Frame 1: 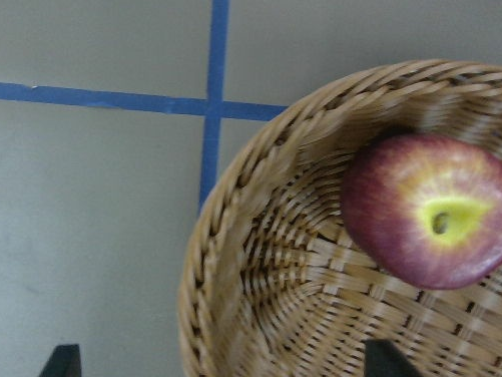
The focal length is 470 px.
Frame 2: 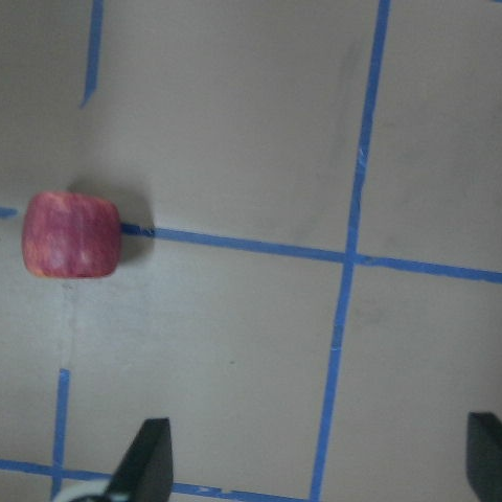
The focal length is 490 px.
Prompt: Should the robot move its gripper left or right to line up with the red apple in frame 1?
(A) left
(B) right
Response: (B)

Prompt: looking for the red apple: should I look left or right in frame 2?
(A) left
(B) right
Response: (A)

